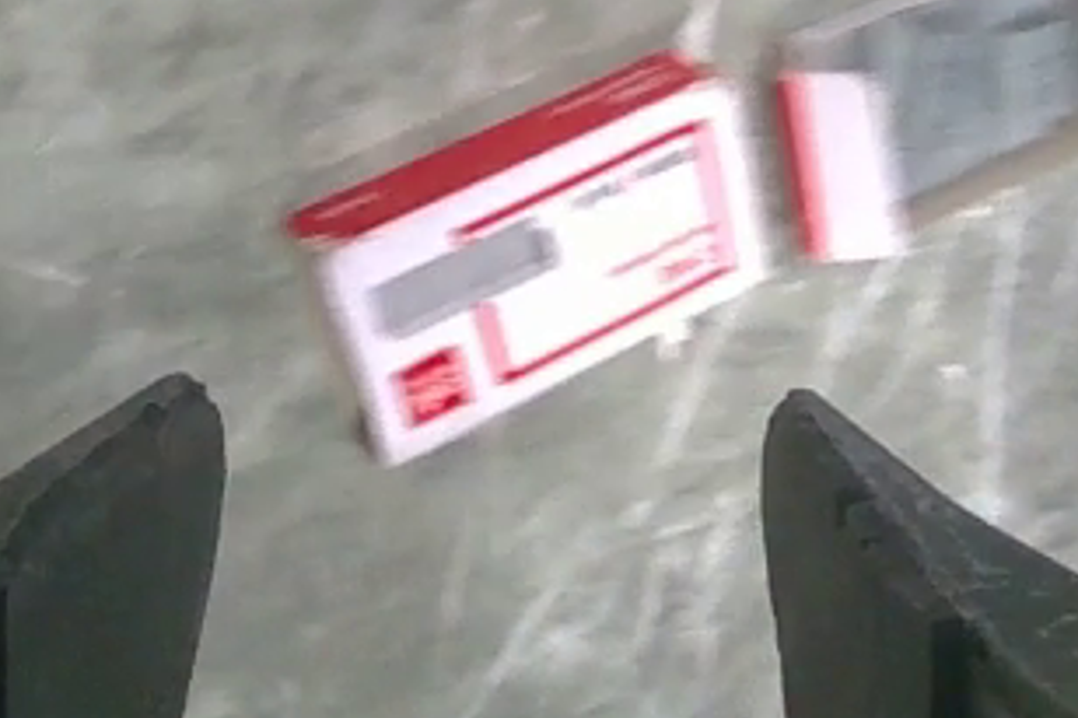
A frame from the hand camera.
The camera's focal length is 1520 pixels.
| true width of the box near (547, 243) | 40 mm. |
